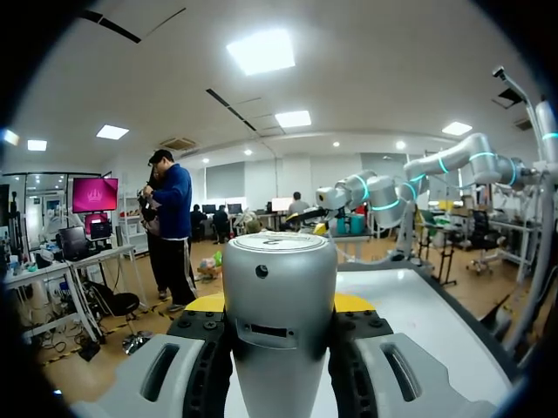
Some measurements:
> How far off is the probe located at (279, 322) from whoever took this picture?
0.2 ft.
> Tell me: the point at (139, 240) or the point at (297, 91), which is nearer the camera?
The point at (297, 91).
> Let me check the distance from the probe located at (279, 322) to the point at (218, 219).
17.8 ft.
> Give me the depth of the point at (206, 235).
18.1 ft.
> What distance separates the point at (218, 219) from the camera?
16.9 ft.
> How far apart, point to point, are the point at (291, 144) and the point at (206, 235)?
12.3 ft.
> Need depth of the point at (359, 146) from the camera.
14.2 ft.
